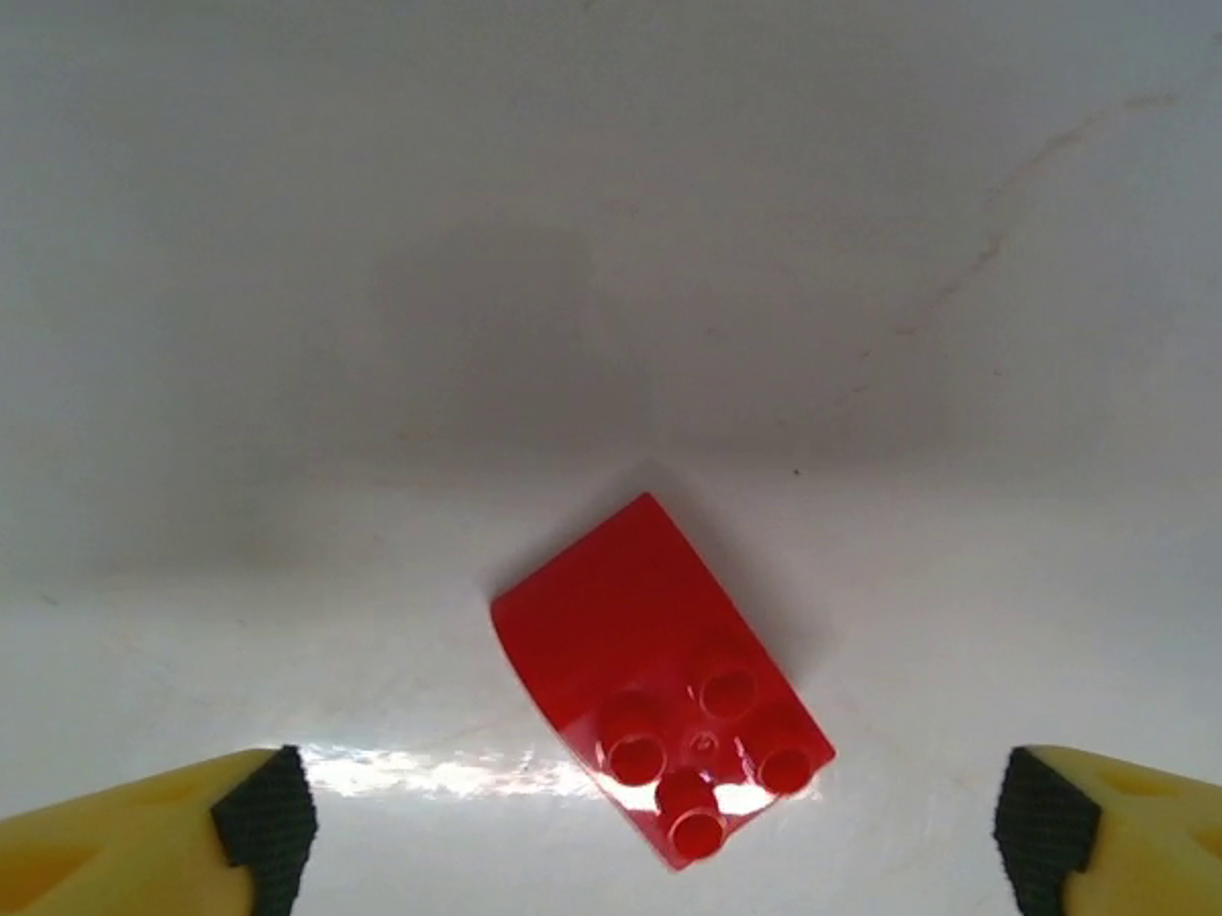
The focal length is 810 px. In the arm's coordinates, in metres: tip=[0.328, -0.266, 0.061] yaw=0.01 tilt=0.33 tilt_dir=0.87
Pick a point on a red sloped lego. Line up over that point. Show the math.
Red sloped lego: at (627, 643)
Going straight down, the gripper lands at: (608, 690)
Error right in the picture: about 0.003 m
Error up in the picture: about 0.006 m
Picture right, in the arm's axes = (cos(yaw), sin(yaw)) = (cos(0.01), sin(0.01)) = (1.000, 0.010)
Picture up, in the arm's axes = (-sin(yaw), cos(yaw)) = (-0.010, 1.000)
Move = error right * picture right + error up * picture up = 0.003 * (1.000, 0.010) + 0.006 * (-0.010, 1.000) = (0.003, 0.006) m
Goal = tip + move = (0.328, -0.266) + (0.003, 0.006) = (0.331, -0.260) m
Length of the move = sqrt(0.003^2 + 0.006^2) = 0.007 m
Lined up to begin with (within 0.02 m)? 0.007 < 0.02, so yes
